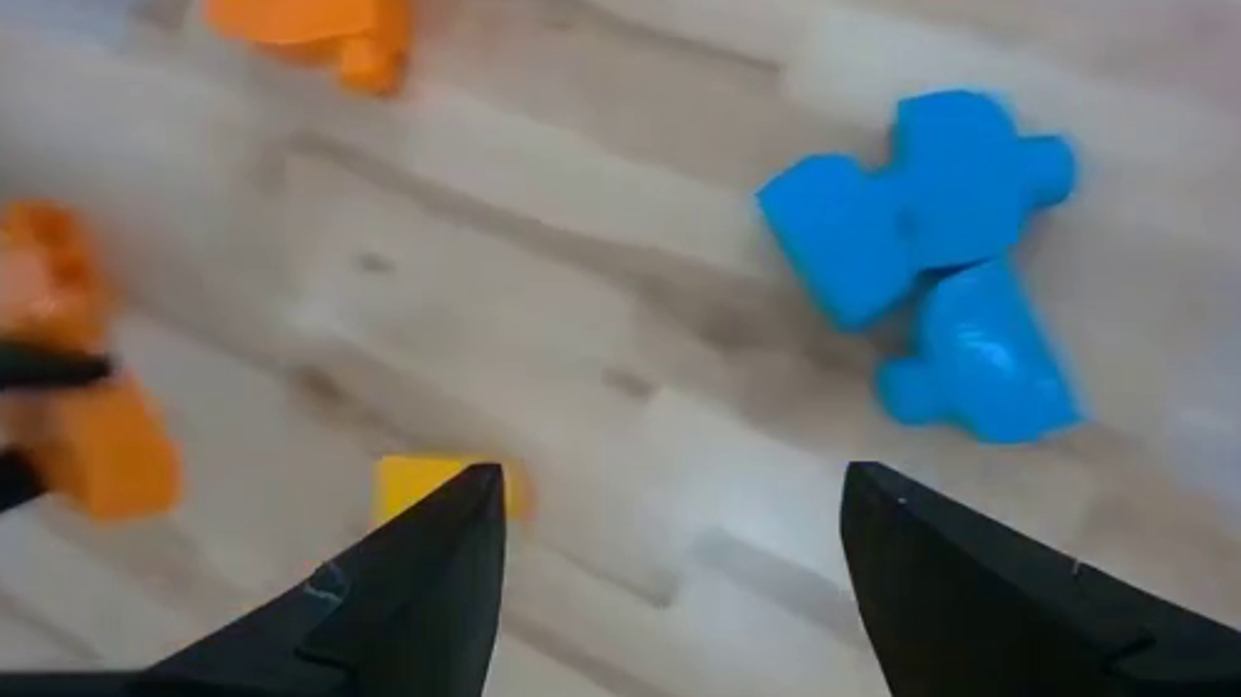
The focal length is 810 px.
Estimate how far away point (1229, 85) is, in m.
0.293
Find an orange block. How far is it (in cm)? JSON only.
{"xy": [88, 432], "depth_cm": 29.6}
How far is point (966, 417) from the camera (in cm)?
28.7
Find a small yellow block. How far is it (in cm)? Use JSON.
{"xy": [398, 482], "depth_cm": 35.2}
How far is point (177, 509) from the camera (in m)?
0.426
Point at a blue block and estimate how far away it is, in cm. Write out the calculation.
Location: (981, 380)
Opposite edges: (891, 410), (1042, 335)
Size in the image = √((1042 - 891)² + (410 - 335)²) = 169 px
True size ≈ 5.7 cm
Distance = focal length · true size / size in the image = 810 · 5.7 / 169 = 27.3 cm
